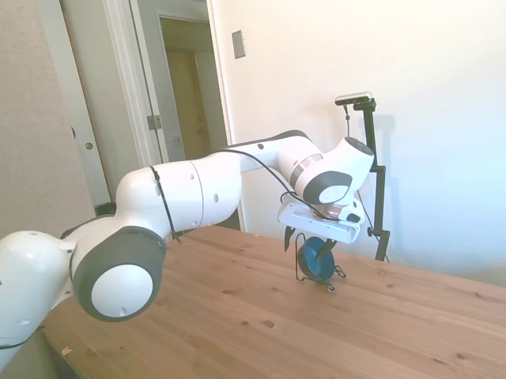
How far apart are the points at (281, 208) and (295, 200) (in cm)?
3.9
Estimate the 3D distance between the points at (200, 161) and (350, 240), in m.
0.45
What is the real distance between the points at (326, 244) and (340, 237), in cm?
4.5
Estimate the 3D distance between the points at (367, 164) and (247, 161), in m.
0.23
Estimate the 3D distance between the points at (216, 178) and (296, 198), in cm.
31.0
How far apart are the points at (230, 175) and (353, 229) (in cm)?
38.5
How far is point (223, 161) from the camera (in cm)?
50.2
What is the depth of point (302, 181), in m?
0.59
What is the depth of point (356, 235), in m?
0.74
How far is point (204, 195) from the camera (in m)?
0.45
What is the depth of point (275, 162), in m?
0.65
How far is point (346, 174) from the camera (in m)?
0.60
